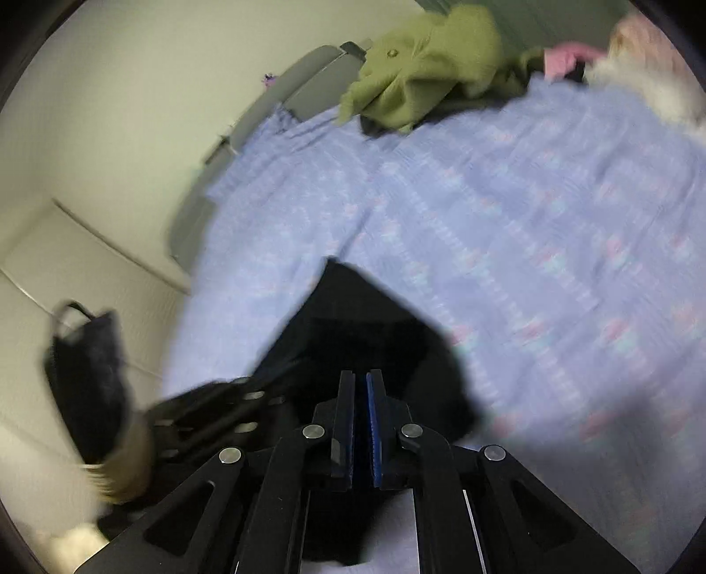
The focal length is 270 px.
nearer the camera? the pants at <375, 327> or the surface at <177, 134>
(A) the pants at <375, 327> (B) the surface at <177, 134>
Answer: A
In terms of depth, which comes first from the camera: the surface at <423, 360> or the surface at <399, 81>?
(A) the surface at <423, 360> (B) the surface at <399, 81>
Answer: A
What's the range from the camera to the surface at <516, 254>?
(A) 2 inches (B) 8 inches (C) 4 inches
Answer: B
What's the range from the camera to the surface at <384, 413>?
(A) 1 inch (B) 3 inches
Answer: B
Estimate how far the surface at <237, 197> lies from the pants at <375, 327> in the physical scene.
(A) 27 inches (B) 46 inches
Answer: B
